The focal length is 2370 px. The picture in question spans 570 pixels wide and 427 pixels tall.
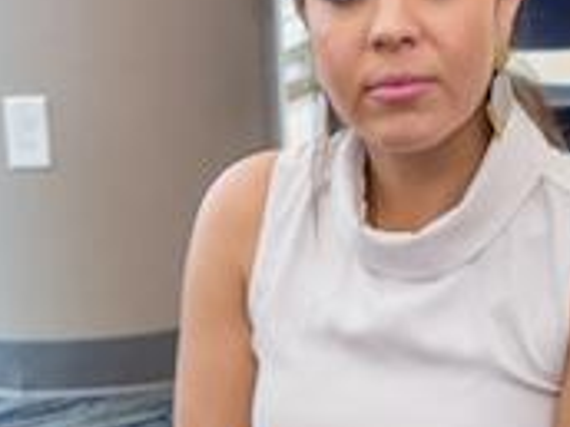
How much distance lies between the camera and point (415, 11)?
1.68 meters

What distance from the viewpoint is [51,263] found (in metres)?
4.08

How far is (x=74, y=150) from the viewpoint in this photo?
4.01 meters

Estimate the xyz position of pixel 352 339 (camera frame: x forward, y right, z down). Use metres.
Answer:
(1.72, 0.05, 0.09)

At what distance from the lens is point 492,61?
1737mm

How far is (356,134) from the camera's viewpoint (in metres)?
1.76

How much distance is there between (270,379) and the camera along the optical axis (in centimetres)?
176

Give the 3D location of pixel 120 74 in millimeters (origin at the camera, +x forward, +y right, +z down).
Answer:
(3964, -277, -232)

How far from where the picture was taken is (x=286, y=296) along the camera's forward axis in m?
1.75

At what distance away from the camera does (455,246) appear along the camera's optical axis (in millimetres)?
1705

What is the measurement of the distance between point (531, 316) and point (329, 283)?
15cm

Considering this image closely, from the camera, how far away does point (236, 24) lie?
407 centimetres

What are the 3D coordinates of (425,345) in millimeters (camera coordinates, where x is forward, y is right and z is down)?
(1702, 100, 95)
